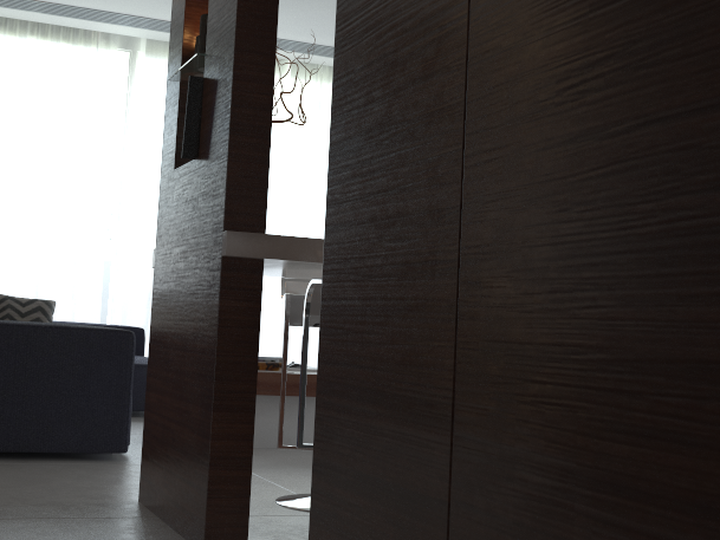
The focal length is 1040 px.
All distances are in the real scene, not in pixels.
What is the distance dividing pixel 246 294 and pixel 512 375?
4.28ft

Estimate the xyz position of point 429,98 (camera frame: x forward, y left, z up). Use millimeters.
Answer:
(1547, -103, 254)

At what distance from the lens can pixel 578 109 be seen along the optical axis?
1204mm

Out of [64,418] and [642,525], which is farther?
[64,418]

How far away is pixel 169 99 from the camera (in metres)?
3.13

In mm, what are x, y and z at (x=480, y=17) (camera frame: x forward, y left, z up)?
(1426, -164, 345)

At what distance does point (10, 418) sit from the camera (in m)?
3.79

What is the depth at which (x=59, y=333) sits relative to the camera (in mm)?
3875

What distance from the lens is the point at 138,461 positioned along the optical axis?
157 inches

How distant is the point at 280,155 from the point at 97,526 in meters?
5.29

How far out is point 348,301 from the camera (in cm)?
177

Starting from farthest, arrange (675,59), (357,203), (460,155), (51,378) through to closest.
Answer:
1. (51,378)
2. (357,203)
3. (460,155)
4. (675,59)

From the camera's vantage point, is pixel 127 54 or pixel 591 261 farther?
pixel 127 54

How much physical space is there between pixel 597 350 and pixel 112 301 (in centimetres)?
653

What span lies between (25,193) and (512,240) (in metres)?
6.26

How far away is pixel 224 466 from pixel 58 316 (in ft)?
16.3

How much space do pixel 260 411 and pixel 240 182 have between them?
7.66 feet

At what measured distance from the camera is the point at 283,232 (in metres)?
7.75

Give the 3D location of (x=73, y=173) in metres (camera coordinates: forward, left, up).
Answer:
(7.21, 2.01, 0.68)

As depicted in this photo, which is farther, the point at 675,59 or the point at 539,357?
the point at 539,357

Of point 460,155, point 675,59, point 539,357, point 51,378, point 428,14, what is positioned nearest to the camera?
point 675,59

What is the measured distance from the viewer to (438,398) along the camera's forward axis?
1.46 meters

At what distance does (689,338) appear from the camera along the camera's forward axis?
3.34 ft
